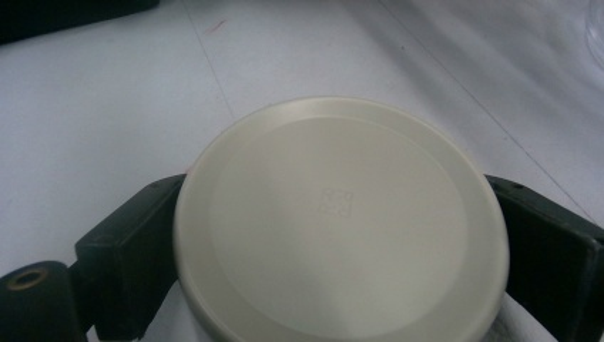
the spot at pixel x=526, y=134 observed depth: 116 mm
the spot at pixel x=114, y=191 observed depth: 111 mm
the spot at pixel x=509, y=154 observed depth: 113 mm
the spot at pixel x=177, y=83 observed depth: 135 mm
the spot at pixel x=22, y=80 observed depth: 139 mm
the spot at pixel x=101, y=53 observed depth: 146 mm
